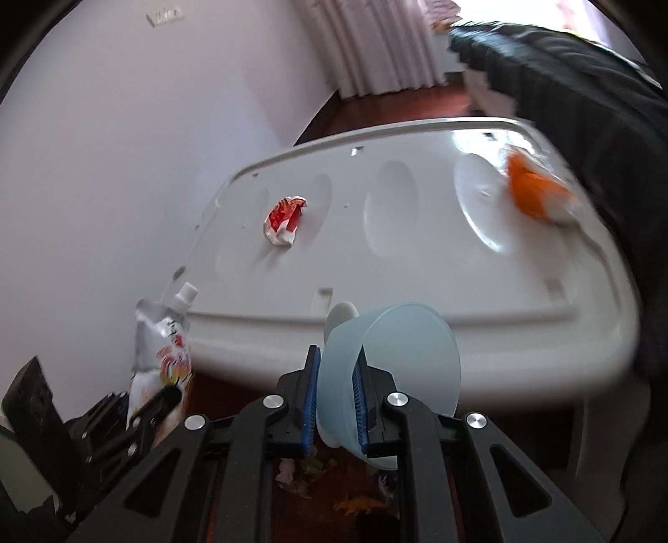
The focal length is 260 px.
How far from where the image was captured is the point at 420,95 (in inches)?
53.65

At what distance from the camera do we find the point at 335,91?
159.7 cm

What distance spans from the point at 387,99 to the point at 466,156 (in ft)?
5.442

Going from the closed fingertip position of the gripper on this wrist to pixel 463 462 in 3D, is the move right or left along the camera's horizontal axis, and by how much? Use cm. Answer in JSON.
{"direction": "right", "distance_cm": 3.6}

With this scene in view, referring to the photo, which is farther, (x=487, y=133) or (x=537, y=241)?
(x=487, y=133)

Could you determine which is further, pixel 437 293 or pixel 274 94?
pixel 274 94

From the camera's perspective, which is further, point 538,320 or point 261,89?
point 261,89

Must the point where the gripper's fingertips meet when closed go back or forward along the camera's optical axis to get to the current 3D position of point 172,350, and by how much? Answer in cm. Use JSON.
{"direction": "forward", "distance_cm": 4.0}

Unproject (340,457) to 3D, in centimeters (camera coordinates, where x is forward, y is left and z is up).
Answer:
(44.2, -0.6, -34.2)

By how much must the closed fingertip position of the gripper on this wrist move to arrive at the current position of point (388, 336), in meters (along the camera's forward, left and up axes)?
(0.005, -0.026, 0.011)

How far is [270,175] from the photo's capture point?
456mm

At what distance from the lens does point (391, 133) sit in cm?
39.5

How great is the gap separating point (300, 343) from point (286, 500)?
456 millimetres

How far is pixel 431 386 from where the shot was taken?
0.126 meters

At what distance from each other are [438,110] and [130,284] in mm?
1678

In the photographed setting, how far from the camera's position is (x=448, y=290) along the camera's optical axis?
8.32 inches

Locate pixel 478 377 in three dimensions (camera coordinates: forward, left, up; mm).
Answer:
(159, -104, -65)

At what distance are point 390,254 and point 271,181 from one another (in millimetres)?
305

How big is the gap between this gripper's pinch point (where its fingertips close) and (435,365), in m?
0.053

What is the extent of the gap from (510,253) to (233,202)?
1.524 ft

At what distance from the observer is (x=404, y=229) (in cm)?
26.7

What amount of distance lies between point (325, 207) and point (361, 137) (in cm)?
20.0

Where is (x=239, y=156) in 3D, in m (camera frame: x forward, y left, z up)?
(0.838, 0.376, 0.513)

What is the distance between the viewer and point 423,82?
137.3 cm

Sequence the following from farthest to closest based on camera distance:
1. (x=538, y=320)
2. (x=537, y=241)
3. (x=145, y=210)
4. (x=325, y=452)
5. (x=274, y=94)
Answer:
(x=274, y=94) > (x=145, y=210) > (x=325, y=452) > (x=537, y=241) > (x=538, y=320)

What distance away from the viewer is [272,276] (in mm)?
299

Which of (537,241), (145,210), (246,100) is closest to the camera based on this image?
(537,241)
